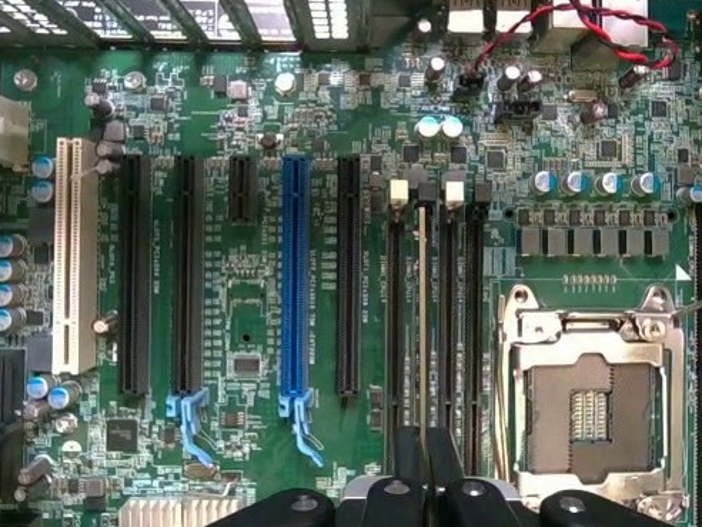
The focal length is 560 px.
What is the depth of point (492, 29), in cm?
21.5
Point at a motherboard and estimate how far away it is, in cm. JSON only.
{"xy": [283, 259], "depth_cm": 21.2}
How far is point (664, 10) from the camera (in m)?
0.22
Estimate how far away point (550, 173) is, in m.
0.22
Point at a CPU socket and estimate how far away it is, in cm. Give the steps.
Position in the image: (589, 383)
Endpoints: (498, 404), (684, 404)
Size in pixels = 684 − 498 = 186 px
True size ≈ 7.6 cm
Depth = focal length × true size ÷ size in pixels = 560 × 7.6 ÷ 186 = 22.9 cm
